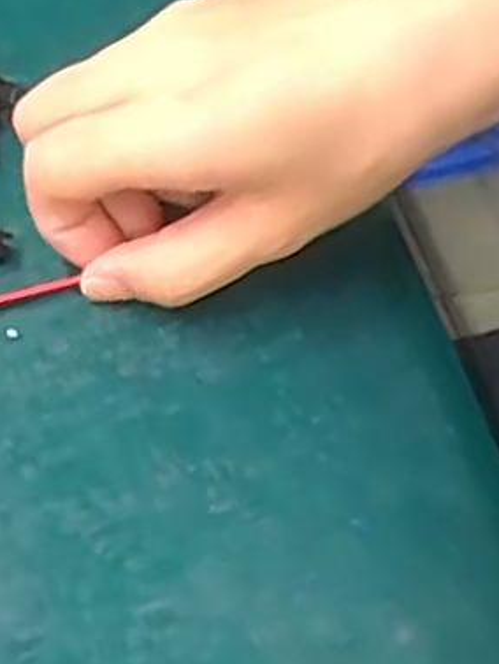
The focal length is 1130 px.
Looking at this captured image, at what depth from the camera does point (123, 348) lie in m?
0.310

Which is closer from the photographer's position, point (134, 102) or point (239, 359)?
point (134, 102)

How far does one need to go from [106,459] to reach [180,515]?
2.3 cm

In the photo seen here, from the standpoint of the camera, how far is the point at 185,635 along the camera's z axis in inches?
10.88

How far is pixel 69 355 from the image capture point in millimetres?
308

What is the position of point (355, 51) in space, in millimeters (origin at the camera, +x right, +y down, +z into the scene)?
(26, -69, 274)

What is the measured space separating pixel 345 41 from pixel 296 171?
0.035m

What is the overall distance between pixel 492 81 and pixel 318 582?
0.130 metres

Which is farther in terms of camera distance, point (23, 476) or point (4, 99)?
point (4, 99)

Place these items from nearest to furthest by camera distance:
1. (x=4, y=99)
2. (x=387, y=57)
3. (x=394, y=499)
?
(x=387, y=57) → (x=394, y=499) → (x=4, y=99)

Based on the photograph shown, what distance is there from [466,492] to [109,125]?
130 mm

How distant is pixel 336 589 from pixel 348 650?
0.014 m

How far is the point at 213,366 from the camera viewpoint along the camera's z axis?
31.1 cm

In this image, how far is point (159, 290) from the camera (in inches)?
11.69

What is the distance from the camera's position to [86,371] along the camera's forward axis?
1.004ft

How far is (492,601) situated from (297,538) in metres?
0.048

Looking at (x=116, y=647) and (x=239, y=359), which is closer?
(x=116, y=647)

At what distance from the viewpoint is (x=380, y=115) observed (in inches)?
10.75

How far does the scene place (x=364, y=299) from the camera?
0.330m

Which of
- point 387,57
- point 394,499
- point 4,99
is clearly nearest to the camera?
point 387,57

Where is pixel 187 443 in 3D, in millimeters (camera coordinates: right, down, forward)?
(-16, 28, 300)

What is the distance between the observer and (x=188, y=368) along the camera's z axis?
1.017 feet

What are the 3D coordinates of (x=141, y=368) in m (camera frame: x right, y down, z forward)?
(-0.029, 0.009, 0.308)
